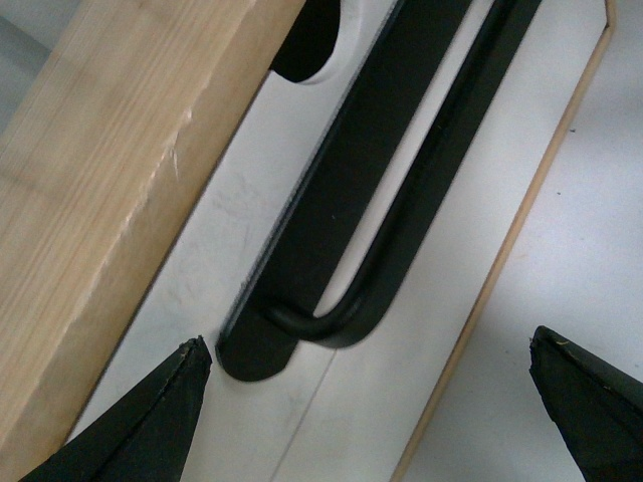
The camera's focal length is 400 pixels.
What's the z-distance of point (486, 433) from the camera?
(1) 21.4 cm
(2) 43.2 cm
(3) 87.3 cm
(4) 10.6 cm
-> 1
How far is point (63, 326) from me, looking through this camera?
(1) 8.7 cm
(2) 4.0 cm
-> 1
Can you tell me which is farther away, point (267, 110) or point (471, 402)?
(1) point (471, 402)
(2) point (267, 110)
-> 1
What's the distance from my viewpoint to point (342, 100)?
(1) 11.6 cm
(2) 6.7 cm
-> 1
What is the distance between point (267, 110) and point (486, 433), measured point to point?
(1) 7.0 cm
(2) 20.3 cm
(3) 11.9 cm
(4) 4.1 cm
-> 2
